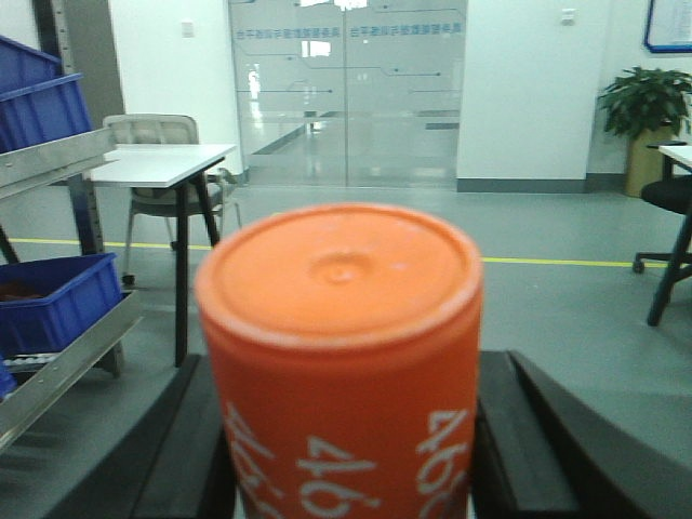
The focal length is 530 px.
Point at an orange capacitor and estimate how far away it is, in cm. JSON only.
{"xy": [341, 357], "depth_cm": 6.7}
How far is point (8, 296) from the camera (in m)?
1.661
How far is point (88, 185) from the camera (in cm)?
175.3
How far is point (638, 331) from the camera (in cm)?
214.1
